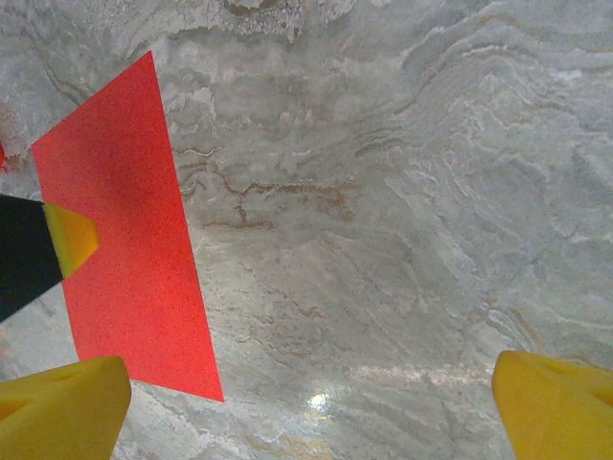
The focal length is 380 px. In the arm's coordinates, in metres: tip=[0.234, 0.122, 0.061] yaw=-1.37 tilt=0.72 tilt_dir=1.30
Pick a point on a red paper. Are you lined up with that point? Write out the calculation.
Red paper: at (105, 165)
Spot straight below the gripper: (396, 314)
Error right in the picture ~ -0.196 m
Error up in the picture ~ 0.060 m
Picture right, in the arm's axes = (cos(yaw), sin(yaw)) = (cos(-1.37), sin(-1.37)) = (0.199, -0.980)
Picture up, in the arm's axes = (-sin(yaw), cos(yaw)) = (0.980, 0.199)
Move = error right * picture right + error up * picture up = -0.196 * (0.199, -0.980) + 0.060 * (0.980, 0.199) = (0.020, 0.204) m
New position = tip + move = (0.234, 0.122) + (0.020, 0.204) = (0.254, 0.326) m
Length of the move = sqrt(0.020**2 + 0.204**2) = 0.205 m
Lined up (within 0.02 m)? 0.205 >= 0.02, so no
